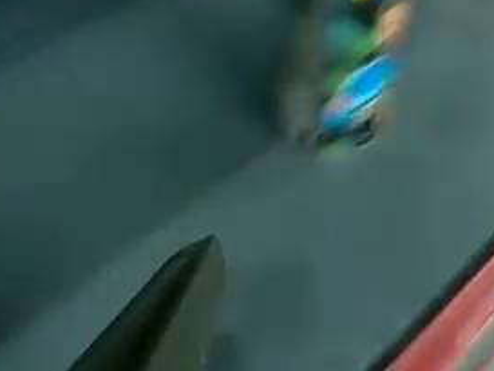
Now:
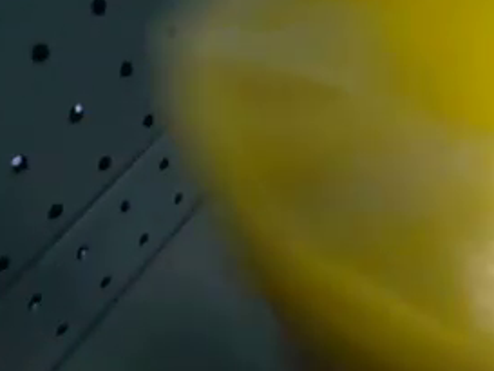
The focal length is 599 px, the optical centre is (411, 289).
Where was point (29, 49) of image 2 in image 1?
out of view
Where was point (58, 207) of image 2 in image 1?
out of view
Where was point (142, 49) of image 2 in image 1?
out of view
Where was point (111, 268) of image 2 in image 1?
out of view
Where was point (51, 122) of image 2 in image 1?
out of view
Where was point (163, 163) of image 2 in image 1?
out of view
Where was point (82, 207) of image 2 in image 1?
out of view
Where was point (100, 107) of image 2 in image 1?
out of view
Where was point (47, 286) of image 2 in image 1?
out of view
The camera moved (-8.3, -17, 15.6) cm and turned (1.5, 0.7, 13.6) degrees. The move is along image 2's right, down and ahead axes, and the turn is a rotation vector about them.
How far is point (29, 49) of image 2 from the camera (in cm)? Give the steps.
In image 1: out of view, so can't triangulate
Estimated depth: about 17.5 cm
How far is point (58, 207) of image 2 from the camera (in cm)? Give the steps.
In image 1: out of view, so can't triangulate
Estimated depth: about 21.0 cm
